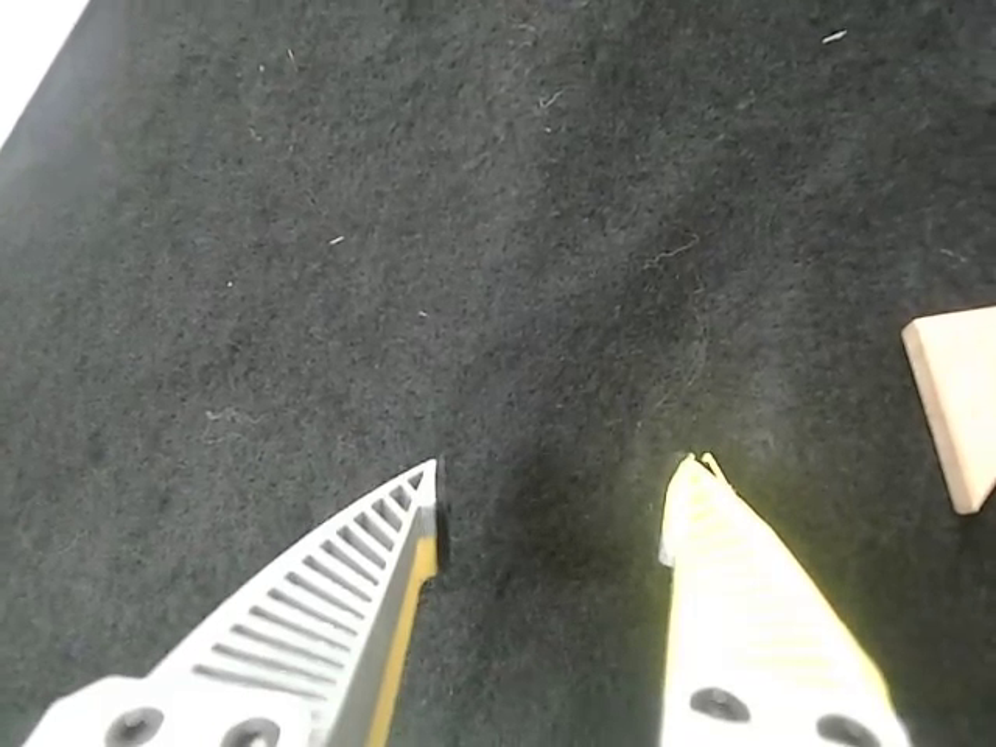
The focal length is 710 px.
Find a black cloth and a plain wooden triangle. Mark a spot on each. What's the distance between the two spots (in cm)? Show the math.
Black cloth: pixel (467, 187), depth ≈ 15.2 cm
Plain wooden triangle: pixel (954, 405), depth ≈ 12.1 cm
Offset in the image plane ≈ 9.5 cm
Depth offset = 15.2 - 12.1 = 3.1 cm
Total distance = √(offset in the image plane² + depth offset²) = √(9.5² + 3.1²) = 10.0 cm
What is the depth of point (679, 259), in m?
0.142
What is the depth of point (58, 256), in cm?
16.6
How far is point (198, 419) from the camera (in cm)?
15.2
